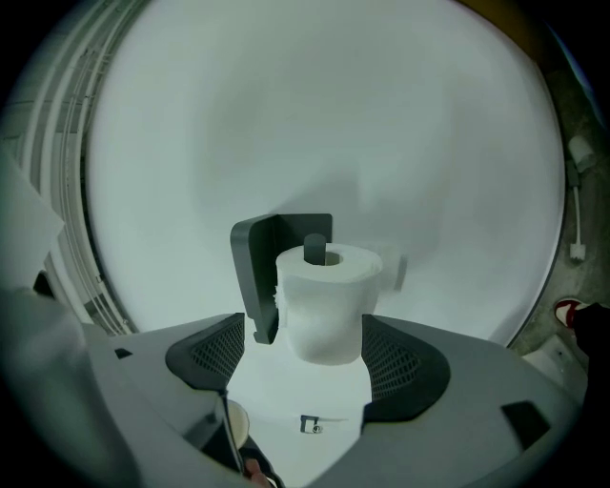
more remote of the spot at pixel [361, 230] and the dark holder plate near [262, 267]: the spot at pixel [361, 230]
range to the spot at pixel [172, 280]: 11.4 inches
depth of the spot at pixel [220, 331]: 2.4 inches
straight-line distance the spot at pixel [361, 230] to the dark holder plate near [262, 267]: 5.5 inches
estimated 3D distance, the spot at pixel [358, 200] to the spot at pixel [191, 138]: 11.6 inches
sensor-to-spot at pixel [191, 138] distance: 7.0 inches
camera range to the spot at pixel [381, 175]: 6.5 inches
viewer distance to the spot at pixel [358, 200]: 7.1 inches
